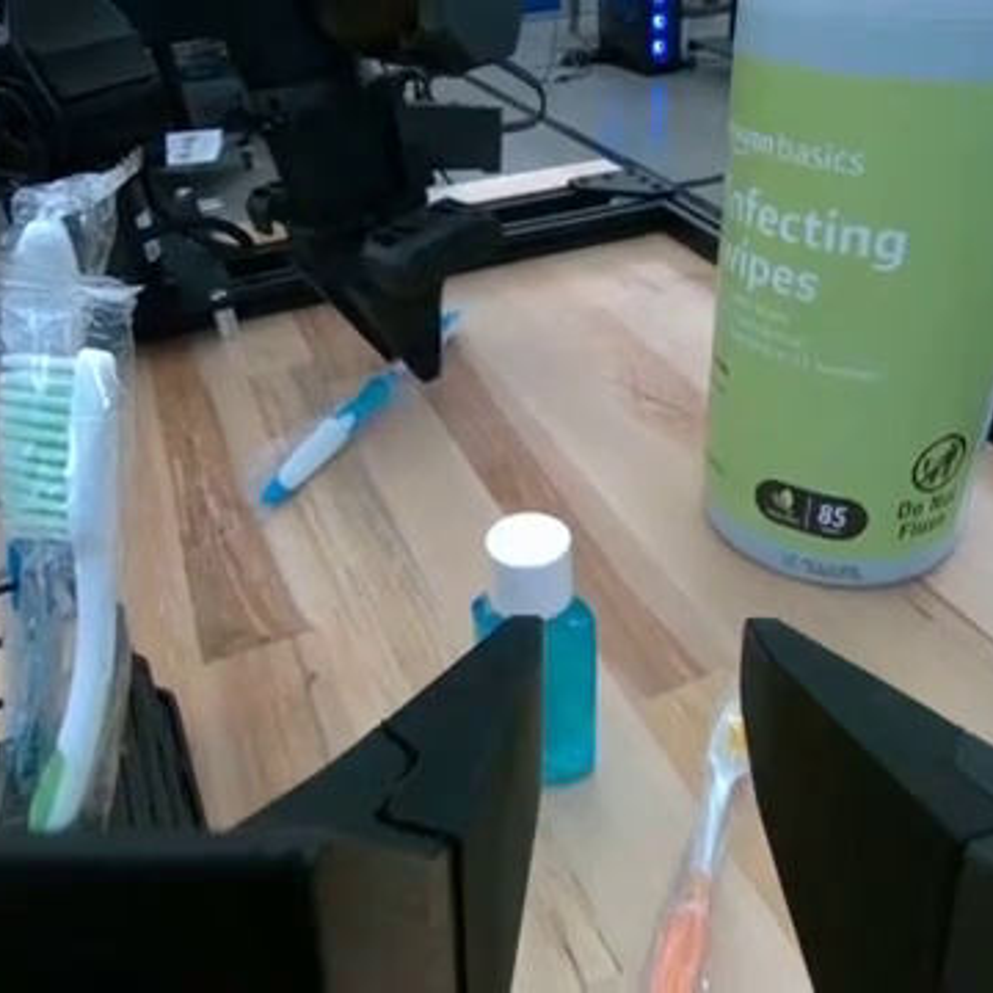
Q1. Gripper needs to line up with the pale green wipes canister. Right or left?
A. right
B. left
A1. A

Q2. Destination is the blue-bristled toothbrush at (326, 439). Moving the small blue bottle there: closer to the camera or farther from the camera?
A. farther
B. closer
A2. A

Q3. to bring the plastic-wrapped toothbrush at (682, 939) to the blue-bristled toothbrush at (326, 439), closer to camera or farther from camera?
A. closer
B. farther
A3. B

